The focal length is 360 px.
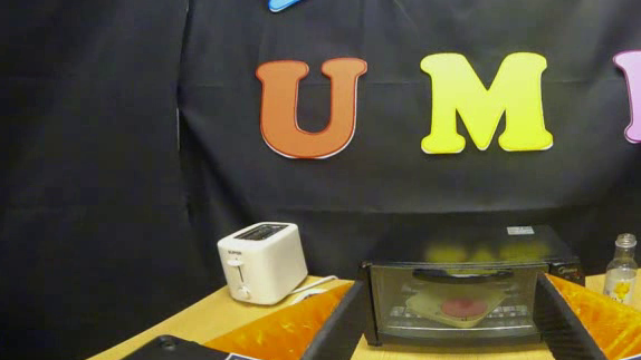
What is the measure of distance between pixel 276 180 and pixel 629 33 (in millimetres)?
1025

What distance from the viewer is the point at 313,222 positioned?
2.998 feet

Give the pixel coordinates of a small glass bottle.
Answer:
[621,268]

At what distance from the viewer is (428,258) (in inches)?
19.25

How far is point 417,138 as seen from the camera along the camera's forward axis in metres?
0.804

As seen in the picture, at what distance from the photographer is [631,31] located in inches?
22.20

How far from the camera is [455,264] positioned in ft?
1.474

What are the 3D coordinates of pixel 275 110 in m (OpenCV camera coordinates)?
(-0.123, -0.194, 0.905)

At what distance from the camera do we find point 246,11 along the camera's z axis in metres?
0.902

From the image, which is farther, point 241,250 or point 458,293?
point 241,250

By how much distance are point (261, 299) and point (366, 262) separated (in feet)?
1.014

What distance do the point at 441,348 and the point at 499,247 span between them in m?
0.219

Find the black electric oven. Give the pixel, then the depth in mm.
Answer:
(456, 256), 476 mm

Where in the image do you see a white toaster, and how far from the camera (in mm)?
(261, 262), 683 mm

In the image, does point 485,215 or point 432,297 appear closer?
point 432,297

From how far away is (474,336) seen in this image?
0.464m

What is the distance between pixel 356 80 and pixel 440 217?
1.398 ft

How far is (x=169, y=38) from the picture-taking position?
90.5cm

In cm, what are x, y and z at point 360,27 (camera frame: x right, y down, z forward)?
(7.8, -42.6, 81.0)

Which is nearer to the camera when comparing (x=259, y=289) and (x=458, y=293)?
(x=458, y=293)
